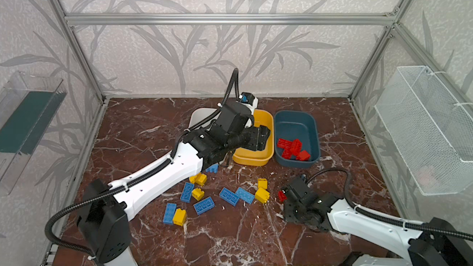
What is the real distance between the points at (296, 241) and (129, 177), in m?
0.60
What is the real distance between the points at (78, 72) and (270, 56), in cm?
80.0
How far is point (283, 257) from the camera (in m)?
0.80
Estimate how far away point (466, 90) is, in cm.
72.1
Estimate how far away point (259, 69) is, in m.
1.17
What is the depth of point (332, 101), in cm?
122.0
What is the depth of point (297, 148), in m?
1.00
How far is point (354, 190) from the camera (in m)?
0.94
